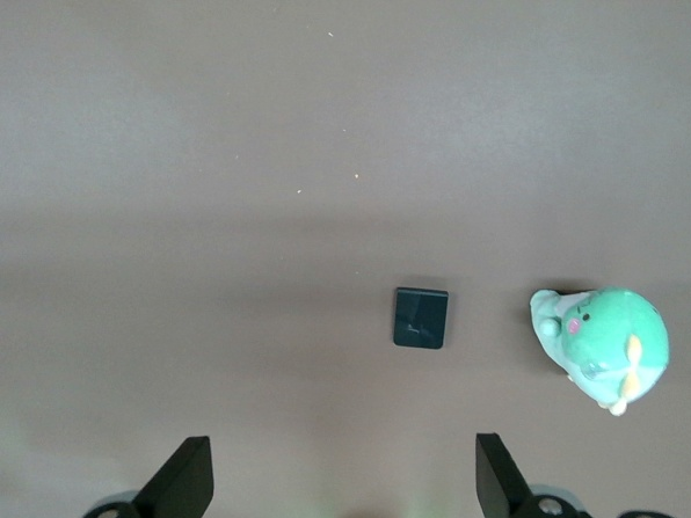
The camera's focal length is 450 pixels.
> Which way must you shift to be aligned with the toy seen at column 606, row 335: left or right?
Right
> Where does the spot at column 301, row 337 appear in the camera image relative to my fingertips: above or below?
Above
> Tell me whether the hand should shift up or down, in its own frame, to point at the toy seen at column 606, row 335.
Down
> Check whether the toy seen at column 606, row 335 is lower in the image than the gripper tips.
No
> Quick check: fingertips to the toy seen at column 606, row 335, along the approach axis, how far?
27.9 centimeters
